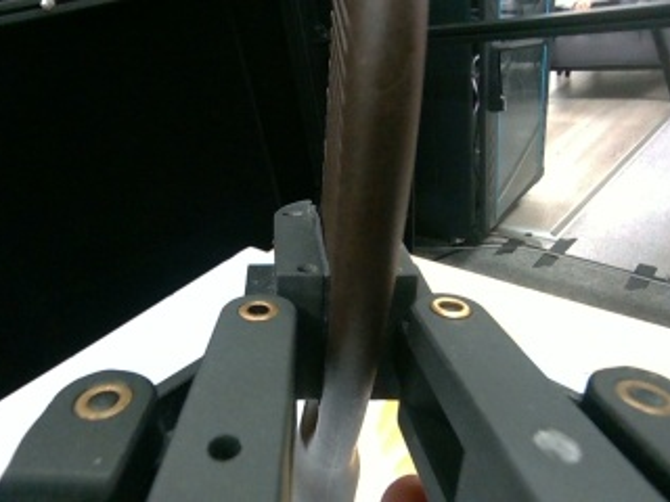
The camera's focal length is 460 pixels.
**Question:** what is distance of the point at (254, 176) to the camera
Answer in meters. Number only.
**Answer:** 1.386

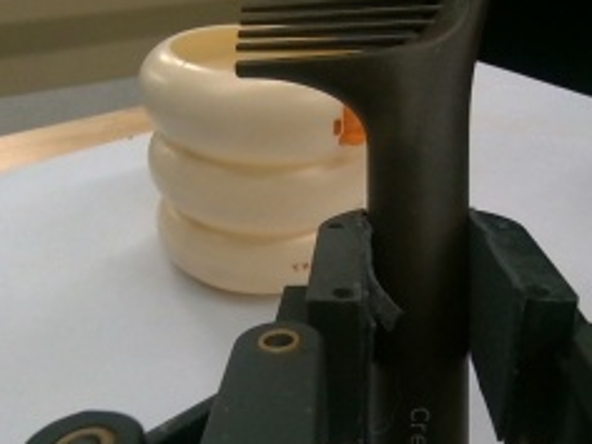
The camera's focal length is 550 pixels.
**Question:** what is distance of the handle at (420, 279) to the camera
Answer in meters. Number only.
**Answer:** 0.085

